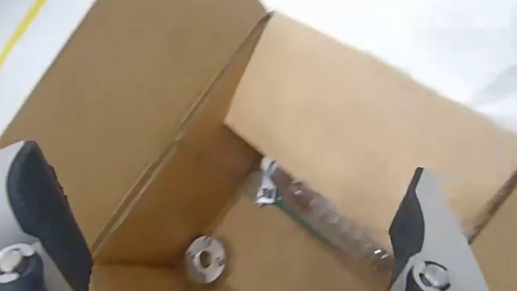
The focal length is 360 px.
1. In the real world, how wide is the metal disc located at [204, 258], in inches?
2.2
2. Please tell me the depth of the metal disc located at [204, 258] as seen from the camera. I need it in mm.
468
